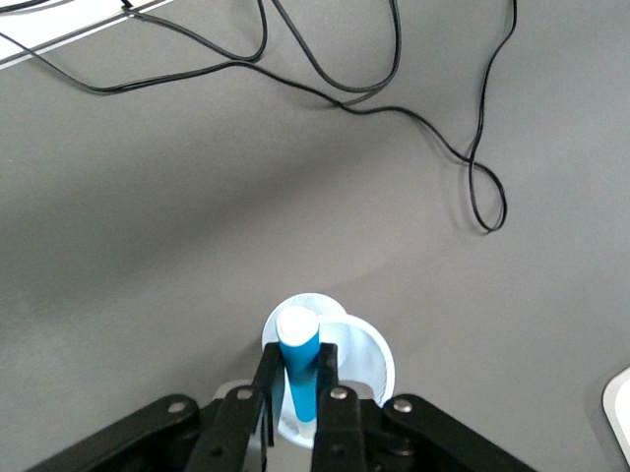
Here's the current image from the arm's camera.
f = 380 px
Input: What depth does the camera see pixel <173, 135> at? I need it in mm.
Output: 323 mm
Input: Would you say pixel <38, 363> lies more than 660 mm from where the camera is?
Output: no
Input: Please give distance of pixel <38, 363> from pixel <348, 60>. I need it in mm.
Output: 371 mm
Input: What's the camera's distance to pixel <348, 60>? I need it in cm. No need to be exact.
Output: 35 cm
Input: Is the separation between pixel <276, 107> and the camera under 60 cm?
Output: yes
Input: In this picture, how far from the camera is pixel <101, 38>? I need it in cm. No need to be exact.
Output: 31 cm
